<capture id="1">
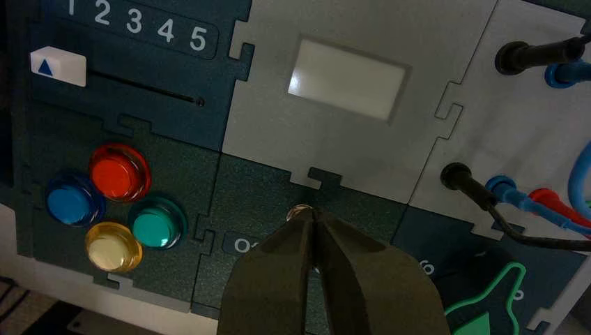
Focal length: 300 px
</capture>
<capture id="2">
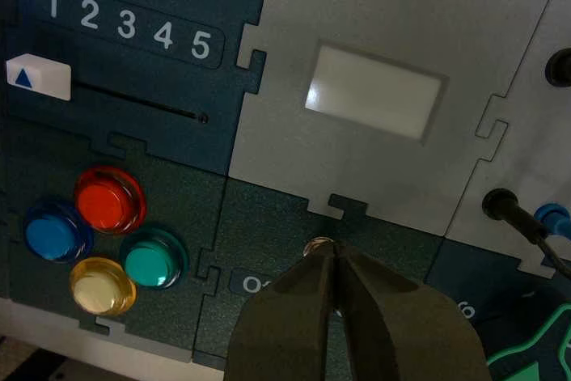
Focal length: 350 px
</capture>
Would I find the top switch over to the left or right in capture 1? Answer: Left.
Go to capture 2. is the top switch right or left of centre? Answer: Left.
